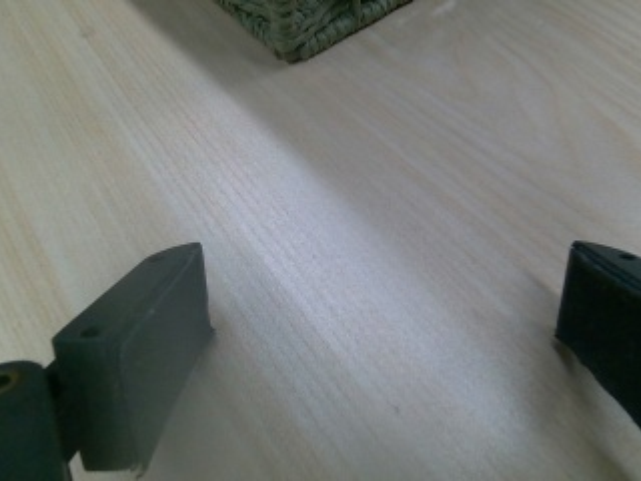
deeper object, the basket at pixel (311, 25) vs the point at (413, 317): the basket at pixel (311, 25)
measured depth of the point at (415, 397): 9.3 cm
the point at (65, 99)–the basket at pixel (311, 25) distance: 8.3 cm
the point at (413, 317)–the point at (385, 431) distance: 2.6 cm
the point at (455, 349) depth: 9.7 cm
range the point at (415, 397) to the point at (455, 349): 1.4 cm
